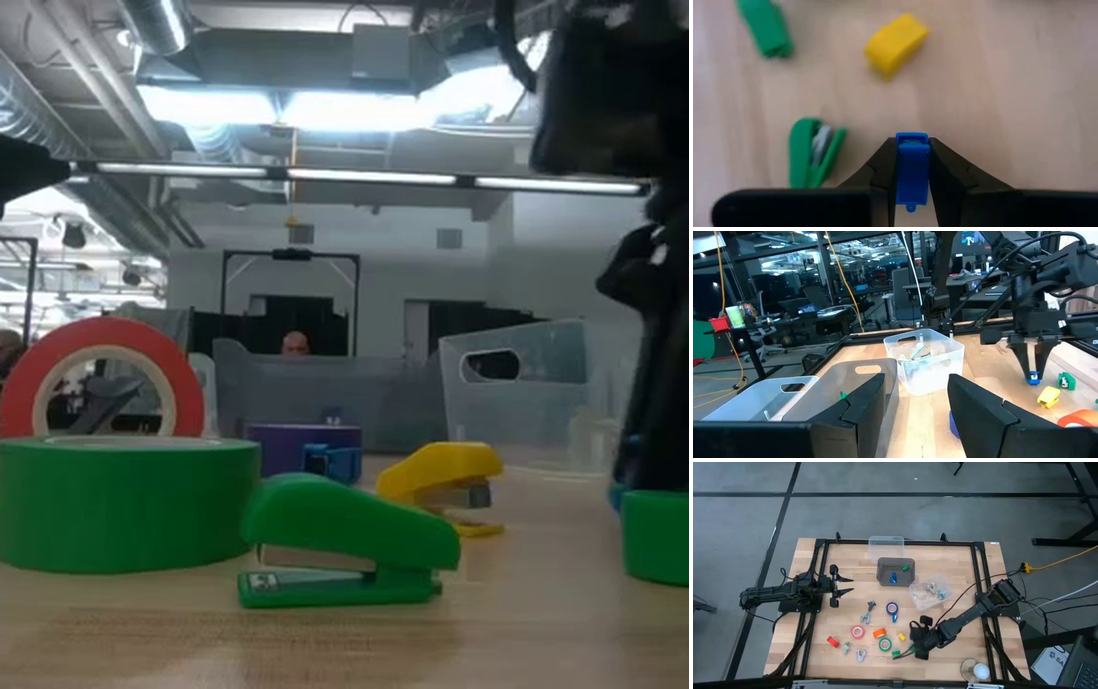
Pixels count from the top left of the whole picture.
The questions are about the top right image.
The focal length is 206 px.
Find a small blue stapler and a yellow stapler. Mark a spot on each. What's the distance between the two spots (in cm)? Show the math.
Small blue stapler: pixel (912, 165), depth ≈ 9.4 cm
Yellow stapler: pixel (896, 38), depth ≈ 10.8 cm
Offset across the image ≈ 6.4 cm
Depth offset = 10.8 − 9.4 = 1.4 cm
Straight-line distance = √(offset across the image² + depth offset²) = √(6.4² + 1.4²) = 6.6 cm
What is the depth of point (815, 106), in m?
0.126
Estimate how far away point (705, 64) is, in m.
0.130
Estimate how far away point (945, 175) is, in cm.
7.4
